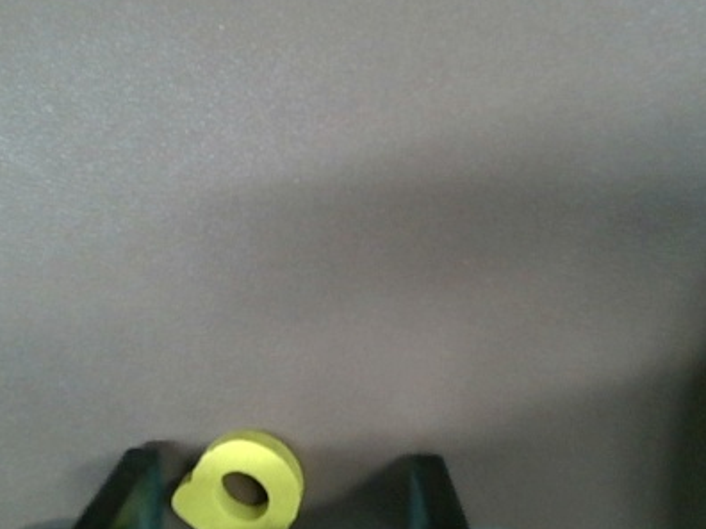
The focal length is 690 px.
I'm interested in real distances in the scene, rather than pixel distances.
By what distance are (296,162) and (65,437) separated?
0.08 meters

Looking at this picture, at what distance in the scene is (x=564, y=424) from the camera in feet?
0.50

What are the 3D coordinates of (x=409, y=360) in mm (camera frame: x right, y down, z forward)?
(12, 21, 152)

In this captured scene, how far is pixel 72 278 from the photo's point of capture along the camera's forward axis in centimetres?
15.2

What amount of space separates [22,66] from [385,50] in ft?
0.26

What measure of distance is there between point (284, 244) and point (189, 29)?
5.0 cm

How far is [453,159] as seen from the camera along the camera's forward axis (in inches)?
5.75

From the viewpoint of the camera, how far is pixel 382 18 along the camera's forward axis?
5.61 inches

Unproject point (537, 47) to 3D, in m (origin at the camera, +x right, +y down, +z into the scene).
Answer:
(0.038, -0.045, 0.142)

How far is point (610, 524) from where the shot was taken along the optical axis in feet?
0.51

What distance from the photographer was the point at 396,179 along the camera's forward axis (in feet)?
0.48

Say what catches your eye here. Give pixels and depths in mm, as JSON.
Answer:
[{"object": "yellow bowl-and-stem letter", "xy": [239, 492], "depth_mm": 156}]

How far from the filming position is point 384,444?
0.15m

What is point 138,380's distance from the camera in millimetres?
154

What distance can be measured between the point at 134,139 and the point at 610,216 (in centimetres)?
10.3
